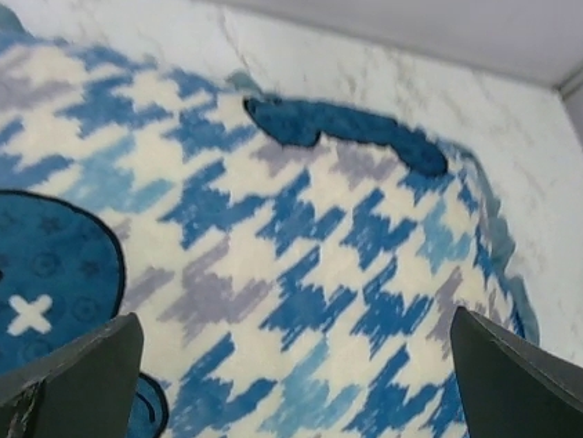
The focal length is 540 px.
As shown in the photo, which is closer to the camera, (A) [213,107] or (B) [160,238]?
(B) [160,238]

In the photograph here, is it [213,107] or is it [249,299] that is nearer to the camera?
[249,299]

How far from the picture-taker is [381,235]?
478 mm

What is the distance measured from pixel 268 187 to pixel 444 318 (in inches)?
7.51

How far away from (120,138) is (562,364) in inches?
14.54

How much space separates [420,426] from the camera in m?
0.439

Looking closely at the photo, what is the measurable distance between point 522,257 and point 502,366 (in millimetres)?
647

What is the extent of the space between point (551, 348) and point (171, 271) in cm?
49.3

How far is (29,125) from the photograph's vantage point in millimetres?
390

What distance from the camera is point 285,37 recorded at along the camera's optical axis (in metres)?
0.713

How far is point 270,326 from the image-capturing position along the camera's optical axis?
399 mm

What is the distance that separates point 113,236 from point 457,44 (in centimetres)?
67.9

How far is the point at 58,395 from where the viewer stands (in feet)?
0.318

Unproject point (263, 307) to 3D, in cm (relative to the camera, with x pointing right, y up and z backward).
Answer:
(-2.1, -6.6, -40.3)

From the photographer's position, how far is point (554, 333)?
65.7 centimetres

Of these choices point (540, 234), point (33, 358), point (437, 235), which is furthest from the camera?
point (540, 234)

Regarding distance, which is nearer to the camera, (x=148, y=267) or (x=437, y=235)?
(x=148, y=267)

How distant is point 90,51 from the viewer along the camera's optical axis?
46.4 centimetres

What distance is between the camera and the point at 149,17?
2.075ft

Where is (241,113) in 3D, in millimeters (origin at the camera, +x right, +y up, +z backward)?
(-44, 92, -489)

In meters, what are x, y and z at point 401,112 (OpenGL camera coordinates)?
(0.148, 0.142, -0.739)

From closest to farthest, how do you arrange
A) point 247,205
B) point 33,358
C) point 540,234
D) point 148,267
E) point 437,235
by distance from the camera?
point 33,358
point 148,267
point 247,205
point 437,235
point 540,234

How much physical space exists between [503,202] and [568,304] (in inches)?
6.28
